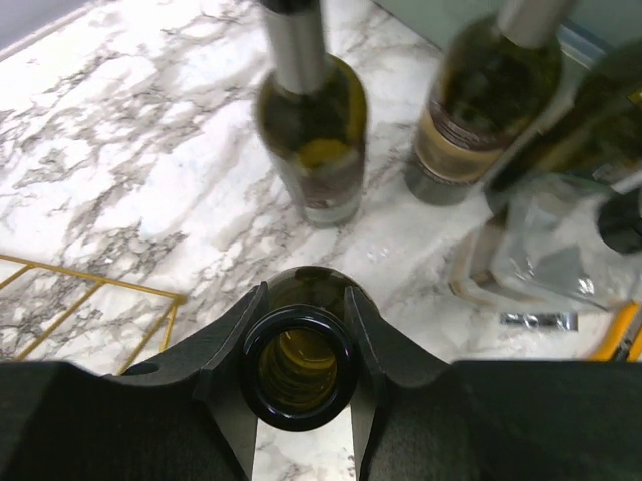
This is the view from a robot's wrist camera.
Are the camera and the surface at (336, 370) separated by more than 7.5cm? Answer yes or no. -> yes
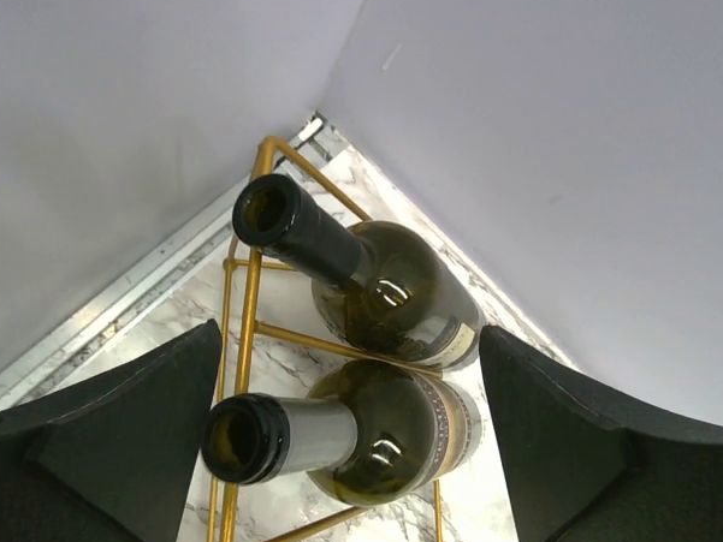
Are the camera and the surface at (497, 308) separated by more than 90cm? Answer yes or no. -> no
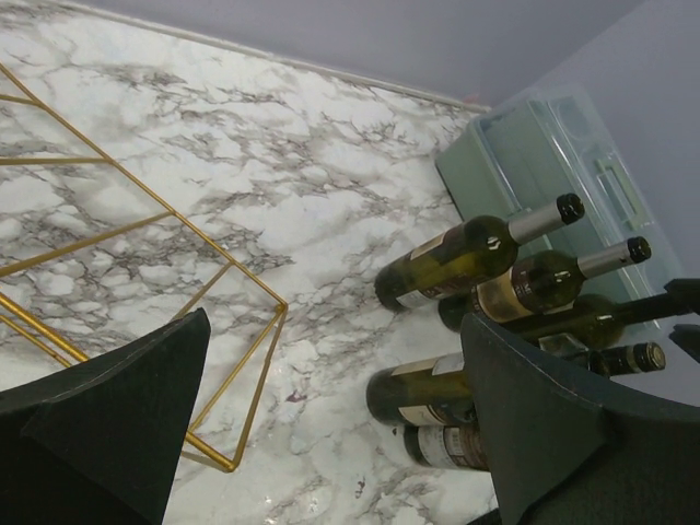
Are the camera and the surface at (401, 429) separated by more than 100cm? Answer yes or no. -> no
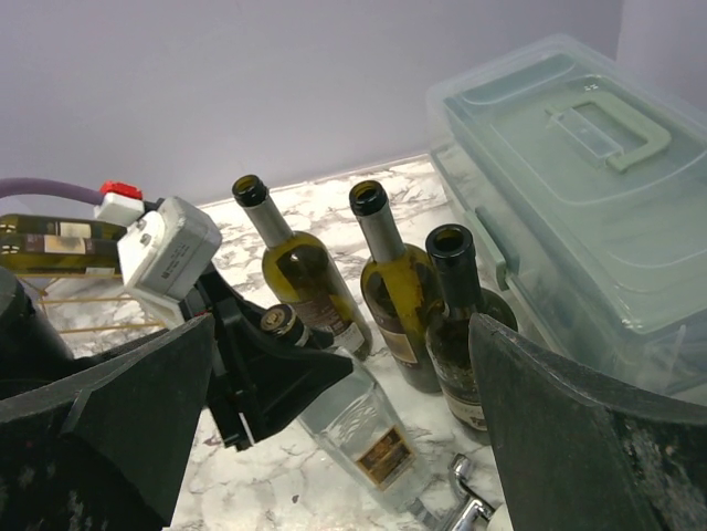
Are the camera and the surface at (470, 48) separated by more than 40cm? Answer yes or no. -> yes
